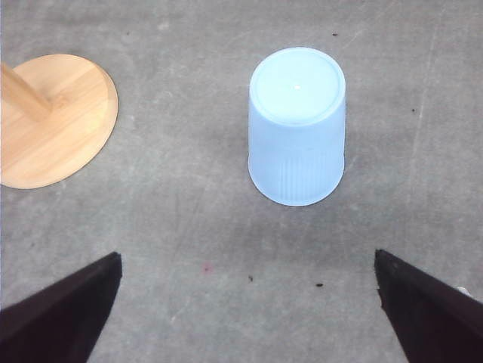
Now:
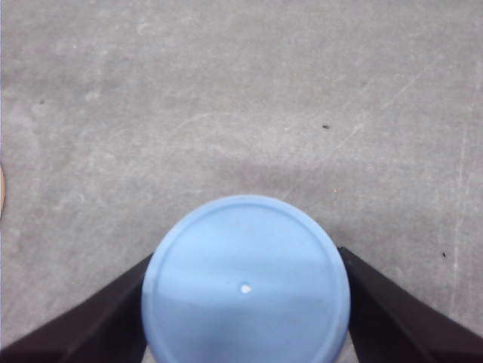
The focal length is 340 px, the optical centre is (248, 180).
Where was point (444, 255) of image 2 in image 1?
[413, 110]
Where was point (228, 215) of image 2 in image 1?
[282, 55]
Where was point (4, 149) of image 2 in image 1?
[109, 67]
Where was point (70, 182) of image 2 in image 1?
[160, 85]
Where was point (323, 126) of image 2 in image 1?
[333, 34]
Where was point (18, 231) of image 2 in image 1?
[132, 117]
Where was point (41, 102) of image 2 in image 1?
[127, 33]
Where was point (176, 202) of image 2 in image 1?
[233, 92]
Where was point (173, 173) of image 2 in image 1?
[228, 74]
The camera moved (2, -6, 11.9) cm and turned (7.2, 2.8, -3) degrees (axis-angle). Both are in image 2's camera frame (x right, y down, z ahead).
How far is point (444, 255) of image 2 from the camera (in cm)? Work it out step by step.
Same point in image 1: (413, 110)
Lens distortion: small
With the camera's turn undone = (413, 110) rotated by (-7.2, -2.8, 3) degrees = (393, 163)
Shift in y = 163 − 255 = -92 px
Pixels from centre = 163 − 180 = -17 px
Depth = (focal length × move down − pixels from centre × move ahead) ÷ shift = (340 × (-6) − (-17) × 11.9) ÷ (-92) = (-2040 − (-202.3)) ÷ (-92) = -1837.7 ÷ (-92) = 20.0 cm
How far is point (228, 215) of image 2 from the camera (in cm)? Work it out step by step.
Same point in image 1: (282, 55)
Lens distortion: small
With the camera's turn undone = (282, 55) rotated by (-7.2, -2.8, 3) degrees = (269, 103)
Shift in y = 103 − 215 = -112 px
Pixels from centre = 103 − 180 = -77 px
Depth = (focal length × move down − pixels from centre × move ahead) ÷ shift = (340 × (-6) − (-77) × 11.9) ÷ (-112) = (-2040 − (-916.3)) ÷ (-112) = -1123.7 ÷ (-112) = 10.0 cm
